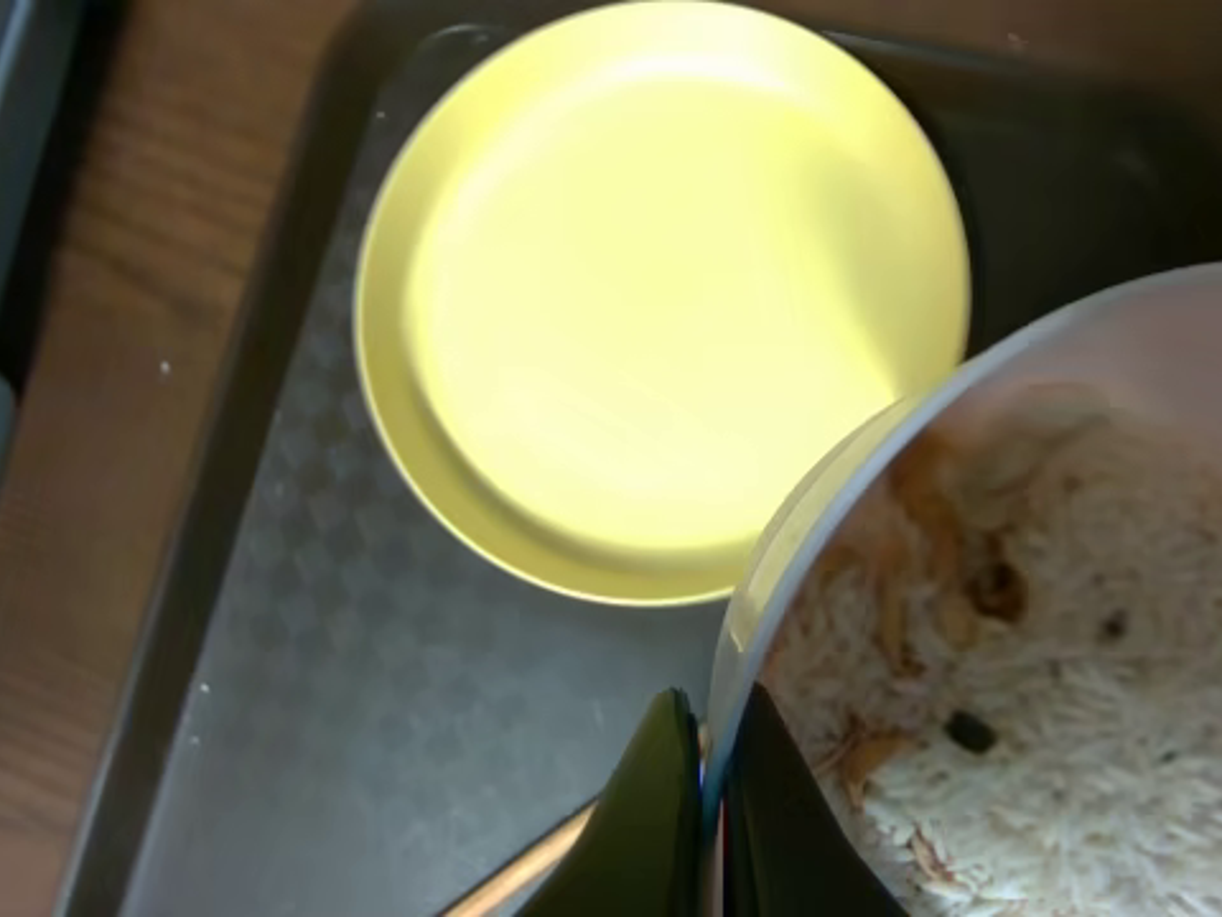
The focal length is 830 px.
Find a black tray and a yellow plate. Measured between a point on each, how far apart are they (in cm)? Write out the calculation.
Black tray: pixel (388, 701), depth: about 26.5 cm
Yellow plate: pixel (665, 268), depth: about 26.4 cm
Offset in the image plane: about 16.5 cm
Depth offset = 26.5 - 26.4 = 0.1 cm
Distance = sqrt(offset in the image plane^2 + depth offset^2) = sqrt(16.5^2 + 0.1^2) = 16.5 cm
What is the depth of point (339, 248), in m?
0.28
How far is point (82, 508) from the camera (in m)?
0.29
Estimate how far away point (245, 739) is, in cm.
26.9
